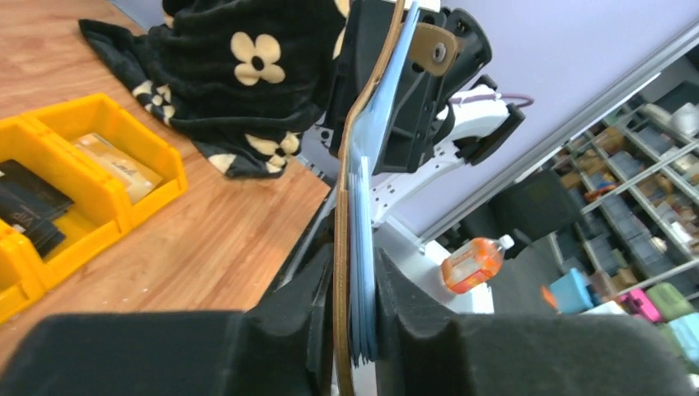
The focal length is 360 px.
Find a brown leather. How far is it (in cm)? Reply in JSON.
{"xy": [435, 40], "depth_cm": 18.9}
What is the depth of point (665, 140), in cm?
473.4
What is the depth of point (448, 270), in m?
0.954
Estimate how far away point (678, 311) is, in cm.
332.6
